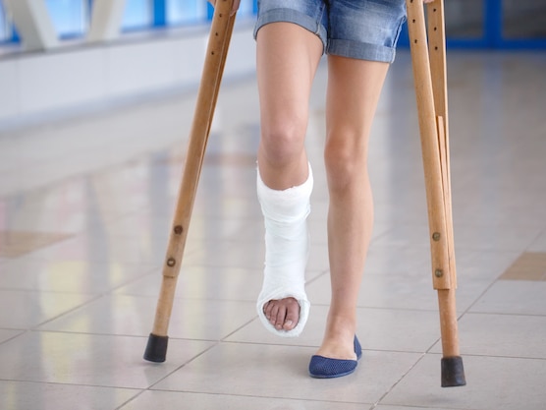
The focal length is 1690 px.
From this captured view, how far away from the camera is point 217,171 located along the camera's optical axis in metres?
11.4

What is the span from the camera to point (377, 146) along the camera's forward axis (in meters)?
13.2

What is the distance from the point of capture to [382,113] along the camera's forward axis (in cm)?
1662

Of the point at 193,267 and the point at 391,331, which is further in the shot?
the point at 193,267

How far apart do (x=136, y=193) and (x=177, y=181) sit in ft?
2.40

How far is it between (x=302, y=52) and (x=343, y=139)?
42 cm

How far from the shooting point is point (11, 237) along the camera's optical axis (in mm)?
8342

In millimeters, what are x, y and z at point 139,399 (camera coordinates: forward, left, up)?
(4625, 364, -532)

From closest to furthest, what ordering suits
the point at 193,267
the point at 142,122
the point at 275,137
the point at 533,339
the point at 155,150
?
the point at 275,137, the point at 533,339, the point at 193,267, the point at 155,150, the point at 142,122

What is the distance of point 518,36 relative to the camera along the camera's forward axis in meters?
31.0

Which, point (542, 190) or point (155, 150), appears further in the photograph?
point (155, 150)

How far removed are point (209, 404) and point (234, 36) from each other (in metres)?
19.4

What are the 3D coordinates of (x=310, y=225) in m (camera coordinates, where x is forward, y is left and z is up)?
(8.64, -0.19, -0.11)

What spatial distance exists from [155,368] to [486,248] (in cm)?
296

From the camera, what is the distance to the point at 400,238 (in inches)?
318

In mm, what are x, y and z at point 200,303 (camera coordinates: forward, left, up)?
(6291, 268, -365)

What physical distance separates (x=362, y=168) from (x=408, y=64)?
2148 cm

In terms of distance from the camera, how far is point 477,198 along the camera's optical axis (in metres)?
9.62

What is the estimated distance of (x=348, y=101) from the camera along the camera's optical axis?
489 cm

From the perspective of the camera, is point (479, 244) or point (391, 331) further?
point (479, 244)

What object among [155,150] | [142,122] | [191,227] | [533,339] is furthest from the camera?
[142,122]

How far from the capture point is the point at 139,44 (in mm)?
19784

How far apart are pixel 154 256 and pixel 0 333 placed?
1.92 metres
